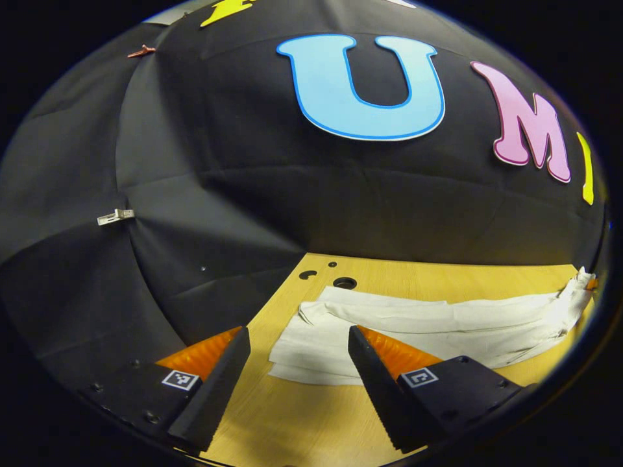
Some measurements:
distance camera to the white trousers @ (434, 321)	300 mm
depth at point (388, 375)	76 mm
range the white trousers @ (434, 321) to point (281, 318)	287 mm
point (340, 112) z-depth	325 mm
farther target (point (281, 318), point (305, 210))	Point (305, 210)
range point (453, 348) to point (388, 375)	278 mm
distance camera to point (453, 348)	227 mm
